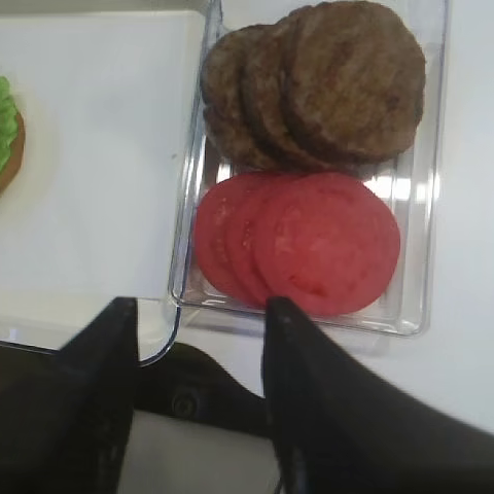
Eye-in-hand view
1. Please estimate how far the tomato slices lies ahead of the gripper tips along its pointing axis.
15.9 centimeters
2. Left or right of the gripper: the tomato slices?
Right
